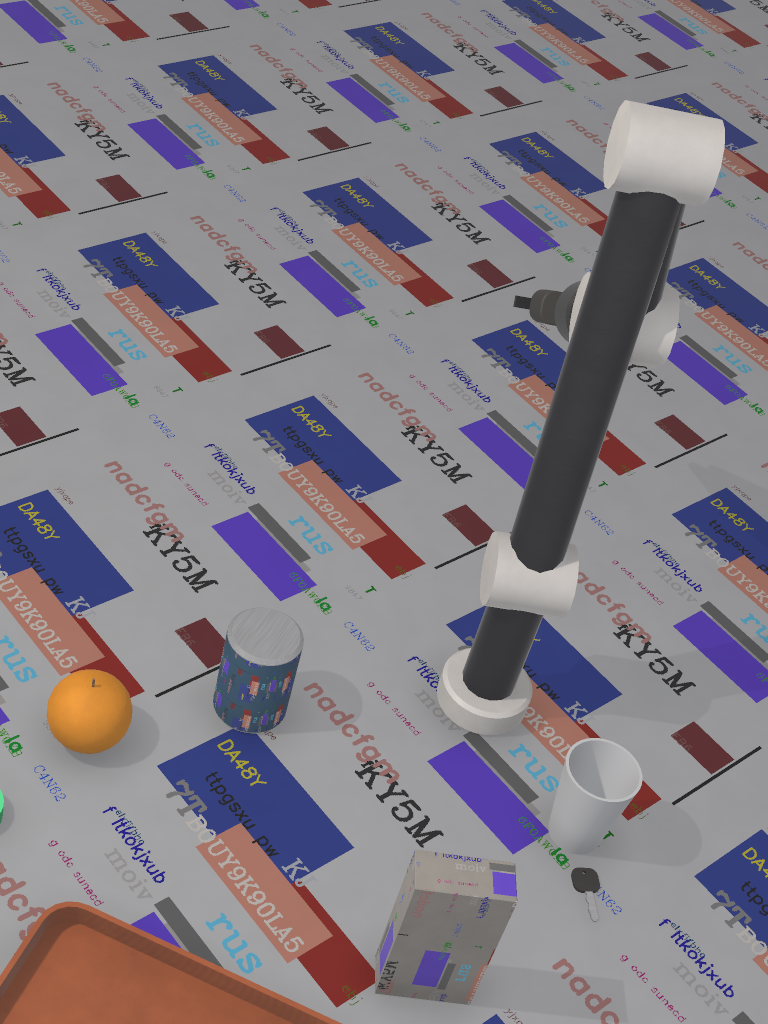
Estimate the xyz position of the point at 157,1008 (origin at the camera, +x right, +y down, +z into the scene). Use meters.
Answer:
(-0.190, 0.416, 1.343)

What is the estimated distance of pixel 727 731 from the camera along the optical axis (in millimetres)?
1714

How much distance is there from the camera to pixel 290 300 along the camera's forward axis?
2.119 metres

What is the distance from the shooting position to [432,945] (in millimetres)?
1345

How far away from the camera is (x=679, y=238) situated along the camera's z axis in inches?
96.23

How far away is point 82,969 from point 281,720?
33.4 cm

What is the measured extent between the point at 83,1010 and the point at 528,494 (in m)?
0.595

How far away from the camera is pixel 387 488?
1.886m

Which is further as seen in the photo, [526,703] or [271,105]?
[271,105]

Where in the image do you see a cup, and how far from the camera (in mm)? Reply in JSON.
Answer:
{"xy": [602, 778], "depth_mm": 1556}

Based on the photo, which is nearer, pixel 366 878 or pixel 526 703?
pixel 366 878

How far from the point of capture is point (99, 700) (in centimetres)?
147.9

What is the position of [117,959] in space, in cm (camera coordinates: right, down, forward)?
(-22.7, 38.2, 136.8)

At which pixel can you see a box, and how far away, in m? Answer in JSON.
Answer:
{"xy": [445, 927], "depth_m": 1.327}

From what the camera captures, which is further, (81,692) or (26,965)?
(81,692)

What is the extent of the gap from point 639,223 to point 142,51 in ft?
4.688

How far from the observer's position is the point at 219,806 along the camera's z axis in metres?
1.508

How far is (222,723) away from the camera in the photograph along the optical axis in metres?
1.581

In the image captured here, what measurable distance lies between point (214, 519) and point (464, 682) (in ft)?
1.153
